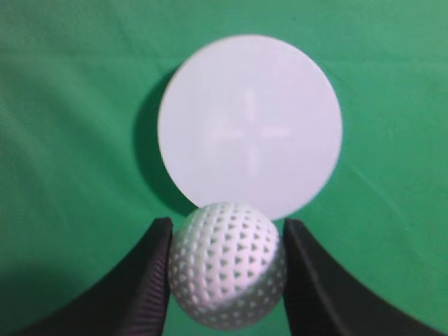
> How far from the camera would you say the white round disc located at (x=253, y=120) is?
8.8 inches
